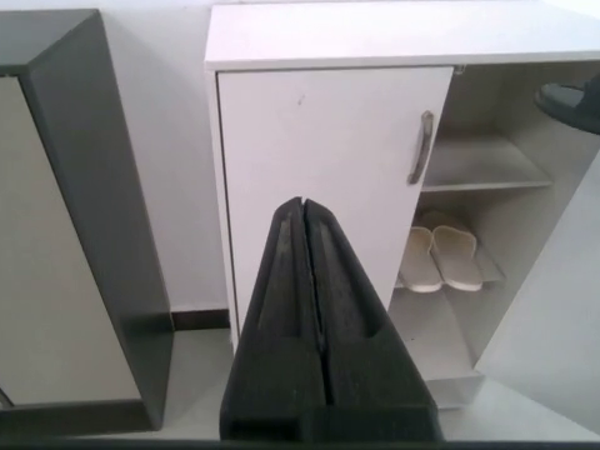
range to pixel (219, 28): 482 mm.
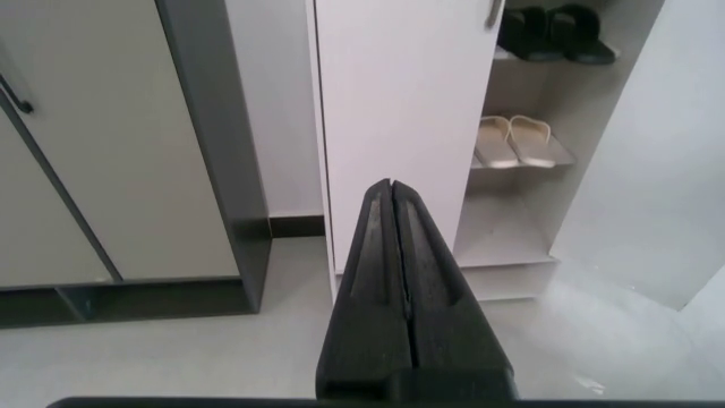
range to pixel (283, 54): 739 mm.
